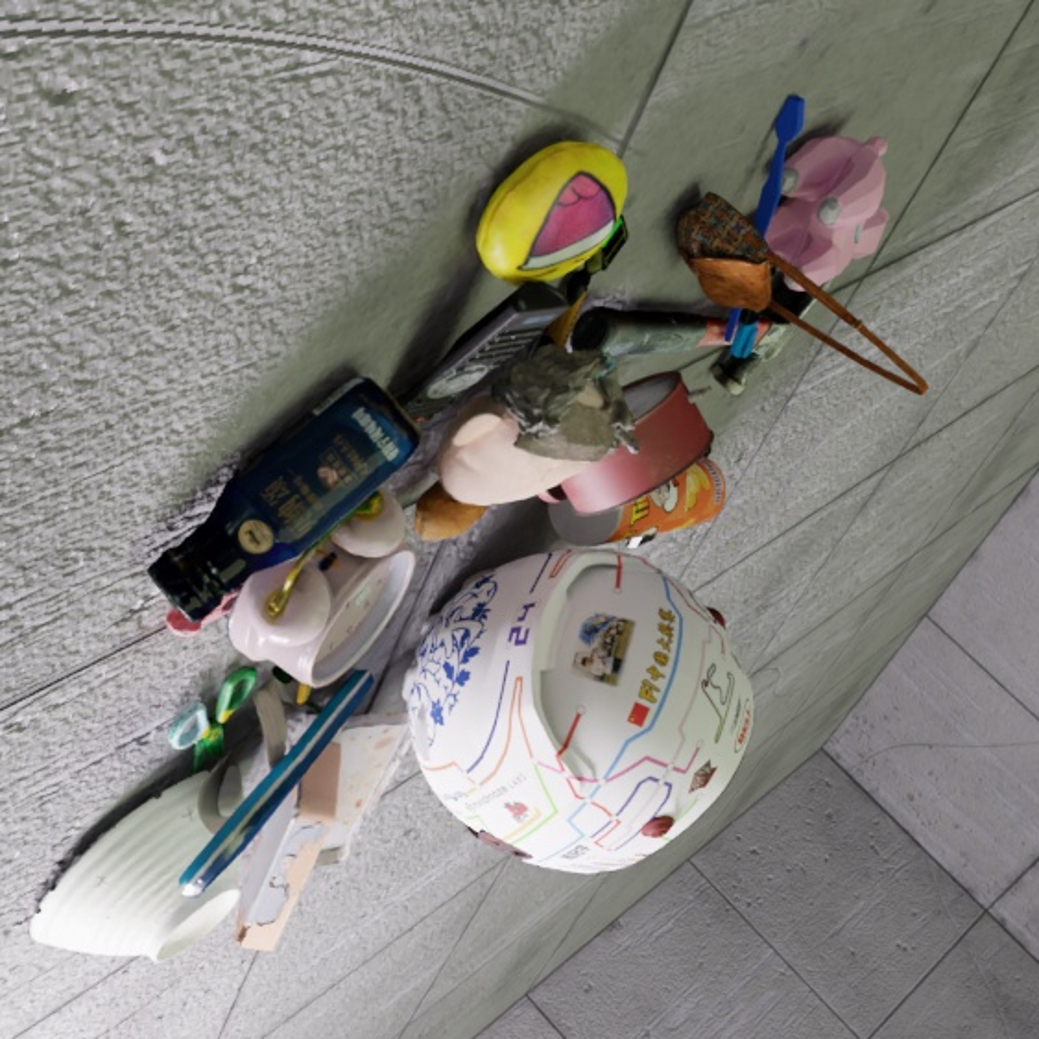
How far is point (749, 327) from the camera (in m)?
1.200
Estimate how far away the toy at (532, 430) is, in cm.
106.1
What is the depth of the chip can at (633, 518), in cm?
137.9
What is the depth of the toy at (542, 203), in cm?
92.5
